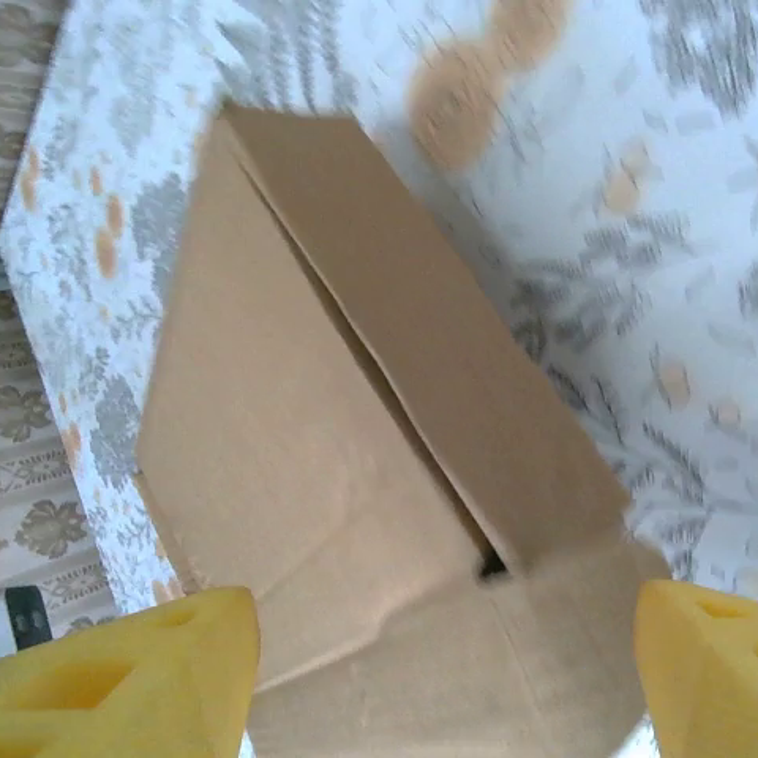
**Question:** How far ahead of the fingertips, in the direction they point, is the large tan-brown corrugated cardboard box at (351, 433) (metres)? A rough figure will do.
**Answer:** 0.08

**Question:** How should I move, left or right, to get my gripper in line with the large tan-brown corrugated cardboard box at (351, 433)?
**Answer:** left

